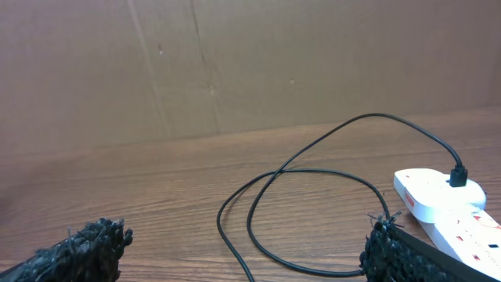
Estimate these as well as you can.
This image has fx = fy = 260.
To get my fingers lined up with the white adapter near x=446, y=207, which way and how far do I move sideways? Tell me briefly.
Roughly 0.205m to the right for the white adapter near x=446, y=207.
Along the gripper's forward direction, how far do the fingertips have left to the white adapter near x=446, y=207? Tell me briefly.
Around 0.138m to go.
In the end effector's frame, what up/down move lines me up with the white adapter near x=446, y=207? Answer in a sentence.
The up/down move of the end effector in its own frame that lines it up with the white adapter near x=446, y=207 is 0.101m down.
